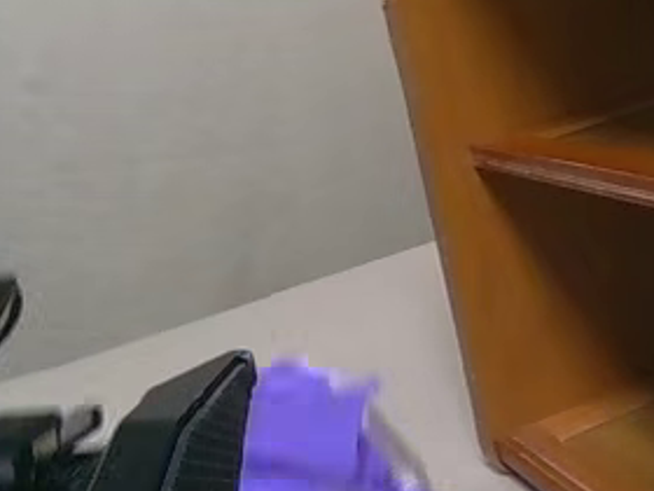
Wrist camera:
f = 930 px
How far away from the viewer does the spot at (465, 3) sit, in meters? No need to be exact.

~0.38 m

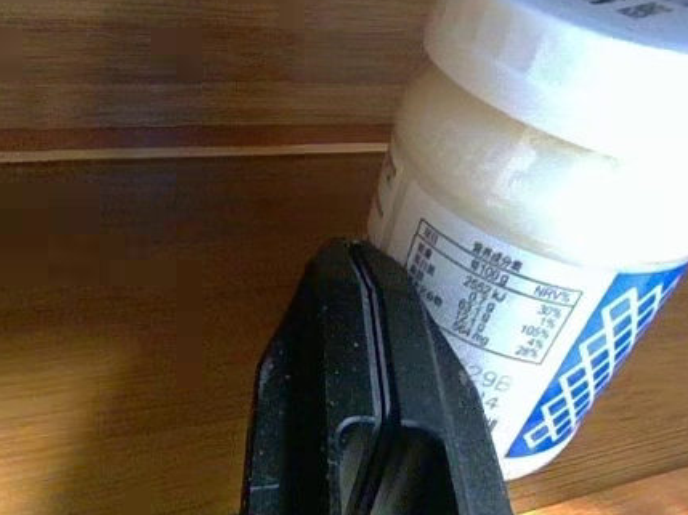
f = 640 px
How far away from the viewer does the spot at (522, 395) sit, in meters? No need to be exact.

~0.11 m

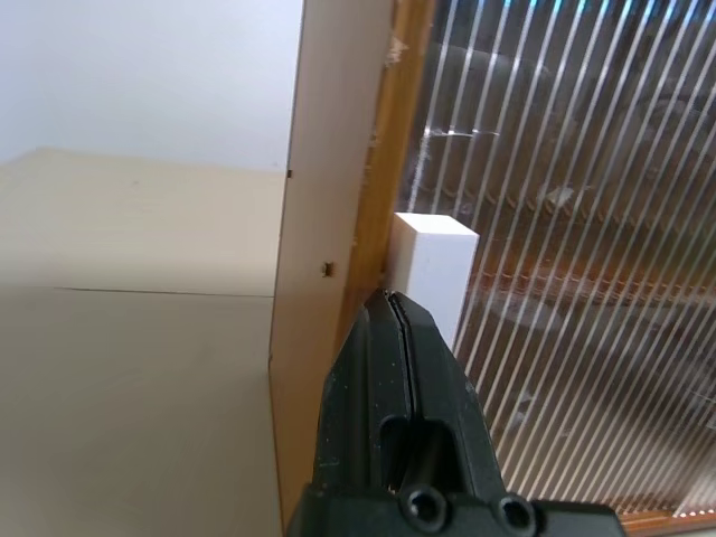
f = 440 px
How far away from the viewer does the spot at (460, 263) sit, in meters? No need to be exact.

~0.11 m

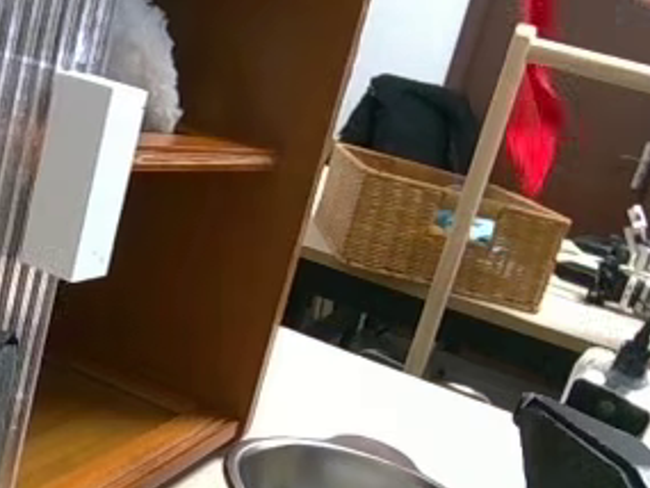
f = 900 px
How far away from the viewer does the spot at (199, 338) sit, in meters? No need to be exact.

~0.52 m

